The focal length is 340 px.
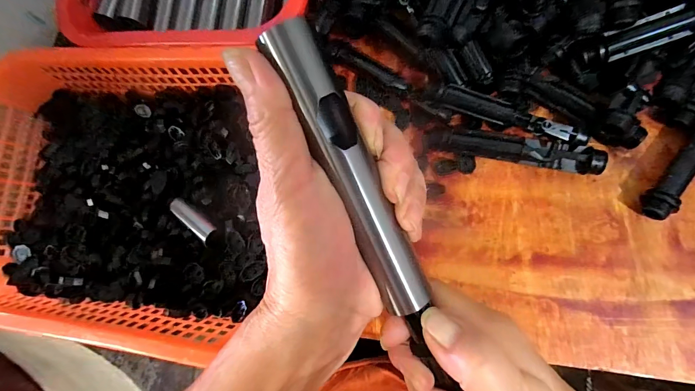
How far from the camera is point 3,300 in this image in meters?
0.31

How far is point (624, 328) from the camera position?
0.27 meters

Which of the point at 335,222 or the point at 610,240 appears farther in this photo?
the point at 610,240

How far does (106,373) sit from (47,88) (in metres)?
0.49

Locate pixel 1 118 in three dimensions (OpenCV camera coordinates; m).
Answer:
(-0.339, -0.076, 0.347)

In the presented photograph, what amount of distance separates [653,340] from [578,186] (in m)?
0.14

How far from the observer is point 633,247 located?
0.28m

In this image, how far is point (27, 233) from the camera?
353 millimetres

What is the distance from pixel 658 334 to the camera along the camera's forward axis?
0.27 meters

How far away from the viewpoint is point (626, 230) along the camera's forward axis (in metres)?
0.28

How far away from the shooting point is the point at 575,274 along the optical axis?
0.29 meters

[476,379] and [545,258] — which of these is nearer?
[476,379]

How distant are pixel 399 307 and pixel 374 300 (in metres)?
0.01

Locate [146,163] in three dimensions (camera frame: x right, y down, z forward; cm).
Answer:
(-20.3, -3.3, 35.2)

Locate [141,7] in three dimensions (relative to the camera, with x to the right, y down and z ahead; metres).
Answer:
(-0.203, -0.186, 0.344)

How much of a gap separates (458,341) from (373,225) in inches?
2.50

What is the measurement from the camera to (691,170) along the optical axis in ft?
0.86

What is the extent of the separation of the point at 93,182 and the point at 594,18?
0.47 m

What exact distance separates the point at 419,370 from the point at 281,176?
0.13 m

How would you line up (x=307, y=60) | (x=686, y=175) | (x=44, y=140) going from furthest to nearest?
(x=44, y=140) > (x=686, y=175) > (x=307, y=60)

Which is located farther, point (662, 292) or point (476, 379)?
point (662, 292)

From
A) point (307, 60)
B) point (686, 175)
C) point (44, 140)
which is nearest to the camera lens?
point (307, 60)

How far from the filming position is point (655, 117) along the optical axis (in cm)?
28.7
